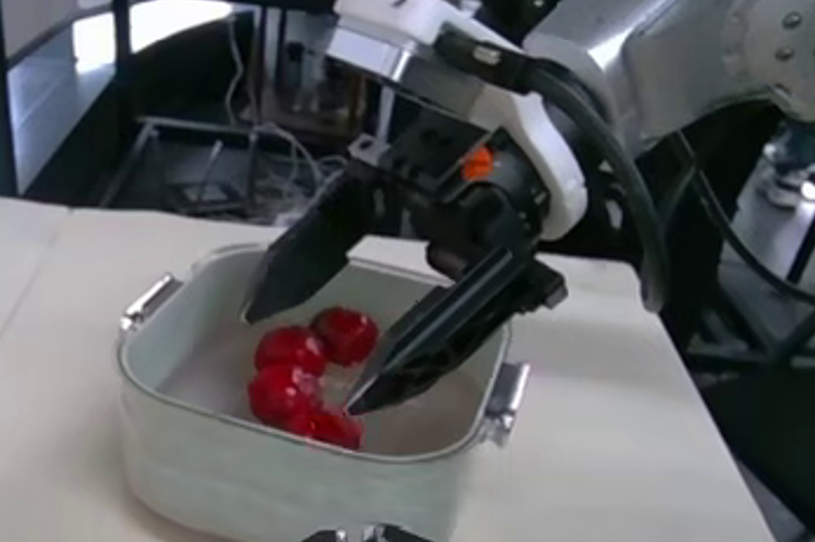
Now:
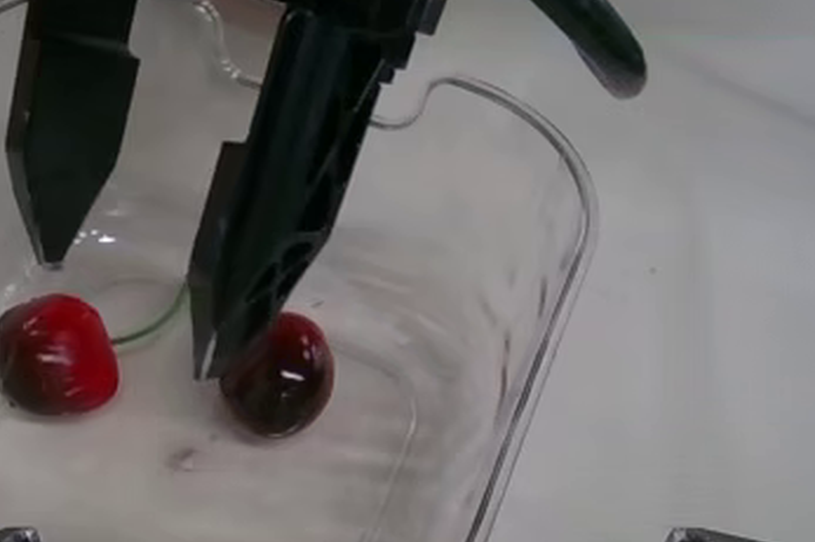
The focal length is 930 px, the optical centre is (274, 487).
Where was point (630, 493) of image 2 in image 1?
out of view
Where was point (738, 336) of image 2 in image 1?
out of view
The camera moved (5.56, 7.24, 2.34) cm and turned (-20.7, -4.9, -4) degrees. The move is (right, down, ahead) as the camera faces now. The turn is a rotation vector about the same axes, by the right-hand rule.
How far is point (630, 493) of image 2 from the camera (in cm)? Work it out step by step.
In image 1: out of view, so can't triangulate
Depth by eye ~ 25.2 cm
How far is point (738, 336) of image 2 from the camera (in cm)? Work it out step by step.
In image 1: out of view, so can't triangulate
Depth by eye ~ 28.5 cm
